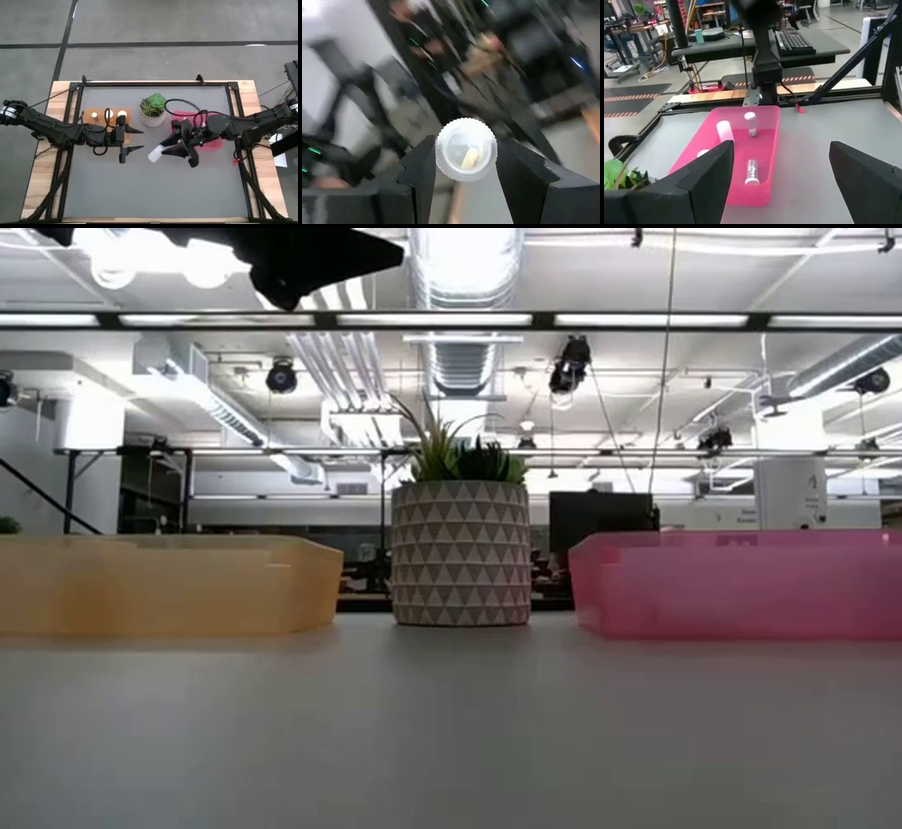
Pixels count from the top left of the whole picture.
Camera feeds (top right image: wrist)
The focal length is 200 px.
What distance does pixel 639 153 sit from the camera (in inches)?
20.77

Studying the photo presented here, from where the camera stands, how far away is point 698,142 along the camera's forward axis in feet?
1.504

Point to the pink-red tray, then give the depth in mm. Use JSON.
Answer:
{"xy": [769, 134], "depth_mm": 514}

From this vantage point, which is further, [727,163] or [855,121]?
[855,121]

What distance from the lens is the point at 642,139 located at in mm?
572

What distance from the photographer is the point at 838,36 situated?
11.587 ft

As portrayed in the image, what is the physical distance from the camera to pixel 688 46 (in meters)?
0.900

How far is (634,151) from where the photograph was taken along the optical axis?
0.539 metres

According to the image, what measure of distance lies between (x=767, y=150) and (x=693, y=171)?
0.402 m

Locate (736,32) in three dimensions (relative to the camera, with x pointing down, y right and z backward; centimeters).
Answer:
(-40.8, -8.3, -104.4)

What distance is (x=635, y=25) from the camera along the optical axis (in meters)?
3.792

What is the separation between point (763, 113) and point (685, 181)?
0.461m

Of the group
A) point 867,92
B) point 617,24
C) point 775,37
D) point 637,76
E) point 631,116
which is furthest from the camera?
point 637,76

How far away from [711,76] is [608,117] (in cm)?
144.5

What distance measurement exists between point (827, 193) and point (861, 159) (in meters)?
0.307

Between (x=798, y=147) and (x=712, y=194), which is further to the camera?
(x=798, y=147)

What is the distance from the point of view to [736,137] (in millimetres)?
524

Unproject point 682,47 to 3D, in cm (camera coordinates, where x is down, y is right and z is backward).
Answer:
(-27.9, -30.5, -89.2)
